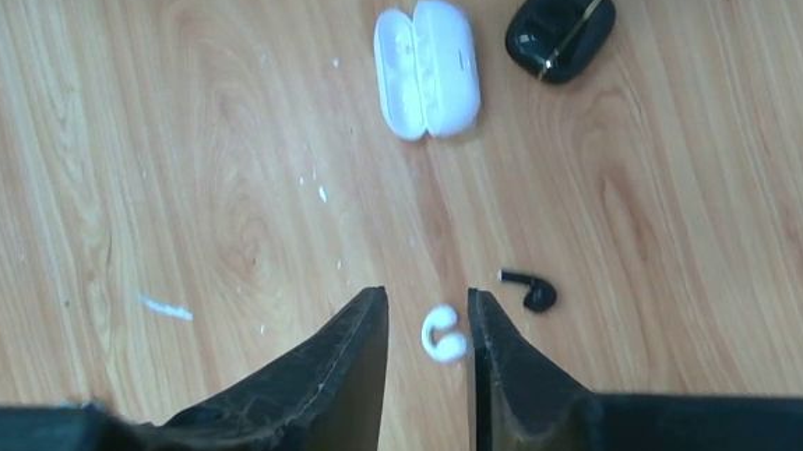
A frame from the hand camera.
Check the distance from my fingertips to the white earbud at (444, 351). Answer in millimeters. roughly 161 mm
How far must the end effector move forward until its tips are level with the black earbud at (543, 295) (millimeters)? roughly 88 mm
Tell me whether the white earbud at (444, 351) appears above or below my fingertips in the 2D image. below
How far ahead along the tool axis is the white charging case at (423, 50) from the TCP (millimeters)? roughly 178 mm
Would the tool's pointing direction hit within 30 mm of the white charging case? no
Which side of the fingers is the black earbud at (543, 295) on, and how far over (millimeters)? 56 mm to the right
